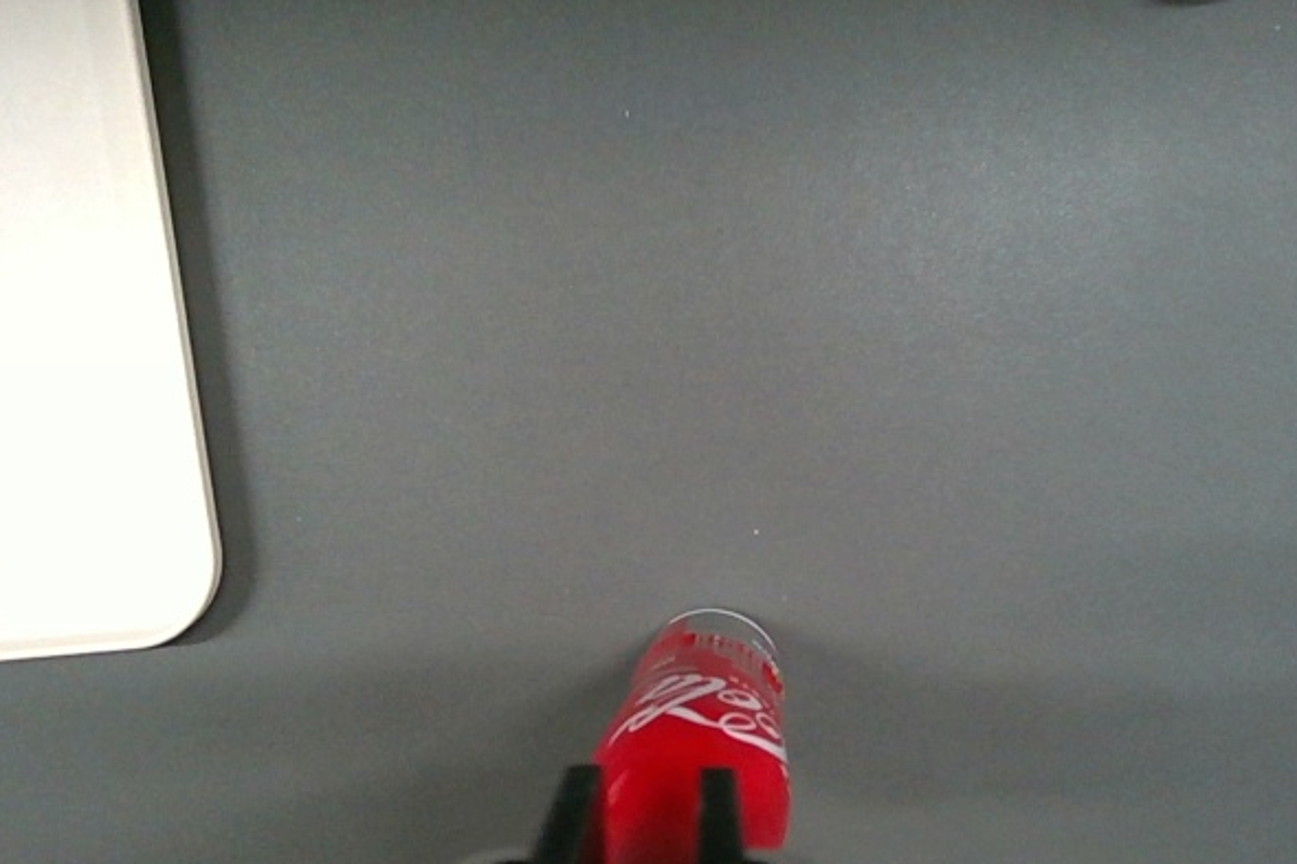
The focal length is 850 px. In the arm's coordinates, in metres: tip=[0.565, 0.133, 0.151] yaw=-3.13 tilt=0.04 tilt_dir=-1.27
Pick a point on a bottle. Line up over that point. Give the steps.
Bottle: pixel (702, 709)
Where the gripper would land: (636, 815)
Gap right in the image ~ 0.012 m
Gap up in the image ~ 0.008 m
Image right, in the arm's axes = (cos(yaw), sin(yaw)) = (cos(-3.13), sin(-3.13)) = (-1.000, -0.012)
Image up, in the arm's axes = (-sin(yaw), cos(yaw)) = (0.012, -1.000)
Move = gap right * image right + gap up * image up = 0.012 * (-1.000, -0.012) + 0.008 * (0.012, -1.000) = (-0.012, -0.008) m
New position = tip + move = (0.565, 0.133) + (-0.012, -0.008) = (0.553, 0.125) m
Distance to move = sqrt((-0.012)**2 + (-0.008)**2) = 0.014 m
Lined up to begin with (within 0.02 m)? 0.014 < 0.02, so yes
